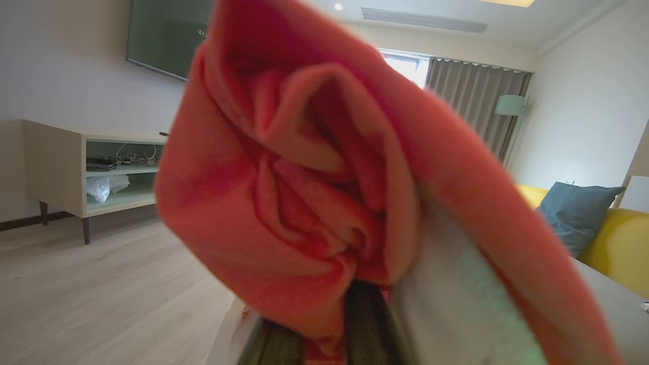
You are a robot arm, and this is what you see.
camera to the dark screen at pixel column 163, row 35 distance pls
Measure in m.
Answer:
Approximately 1.461 metres
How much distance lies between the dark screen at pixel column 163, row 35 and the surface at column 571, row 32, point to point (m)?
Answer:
Approximately 3.703 metres
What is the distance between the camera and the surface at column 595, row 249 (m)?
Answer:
Approximately 1.179 metres
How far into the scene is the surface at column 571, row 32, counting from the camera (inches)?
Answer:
Approximately 96.7 inches
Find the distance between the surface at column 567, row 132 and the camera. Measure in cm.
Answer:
Approximately 217.0 centimetres
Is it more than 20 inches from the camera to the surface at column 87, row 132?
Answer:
Yes
